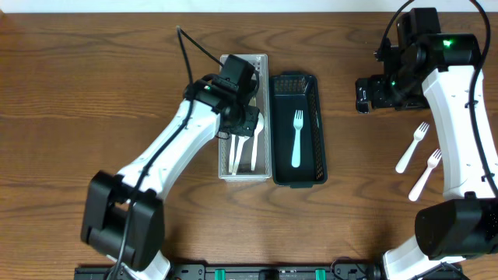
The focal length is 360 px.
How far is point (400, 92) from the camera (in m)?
0.62
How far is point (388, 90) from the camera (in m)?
0.65
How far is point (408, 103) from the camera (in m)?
0.66
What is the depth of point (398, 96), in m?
0.63
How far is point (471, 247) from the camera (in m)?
0.46
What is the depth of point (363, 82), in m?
0.69
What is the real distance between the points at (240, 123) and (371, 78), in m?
0.27
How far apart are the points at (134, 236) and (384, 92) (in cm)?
50.0
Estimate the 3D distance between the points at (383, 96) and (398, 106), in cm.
3.4
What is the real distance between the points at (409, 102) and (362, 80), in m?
0.09
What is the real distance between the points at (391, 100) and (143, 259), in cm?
50.1
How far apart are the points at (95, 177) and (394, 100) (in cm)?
51.7
